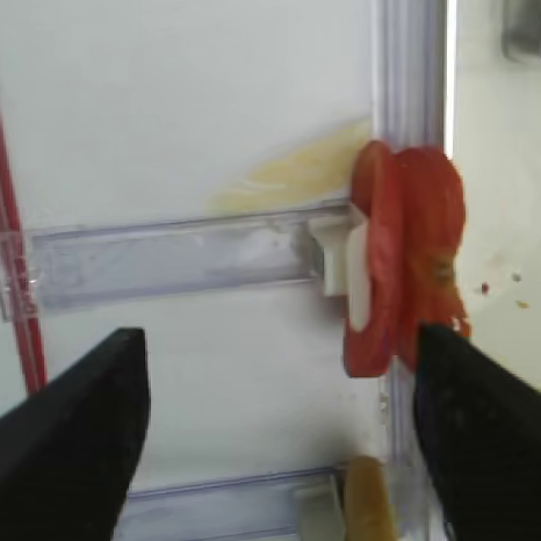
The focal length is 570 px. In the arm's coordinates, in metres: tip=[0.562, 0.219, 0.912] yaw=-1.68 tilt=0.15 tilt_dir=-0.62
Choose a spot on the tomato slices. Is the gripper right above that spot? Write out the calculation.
Tomato slices: at (405, 264)
Spot straight below the gripper: (255, 226)
Error right in the picture ≈ 0.055 m
Error up in the picture ≈ -0.005 m
Picture right, in the arm's axes = (cos(yaw), sin(yaw)) = (cos(-1.68), sin(-1.68)) = (-0.109, -0.994)
Picture up, in the arm's axes = (-sin(yaw), cos(yaw)) = (0.994, -0.109)
Move = error right · picture right + error up · picture up = 0.055 · (-0.109, -0.994) + (-0.005) · (0.994, -0.109) = (-0.011, -0.054) m
Goal = tip + move = (0.562, 0.219) + (-0.011, -0.054) = (0.551, 0.165) m
Length of the move = √((-0.011)² + (-0.054)²) = 0.055 m
Lined up (within 0.02 m)? 0.055 ≥ 0.02, so no
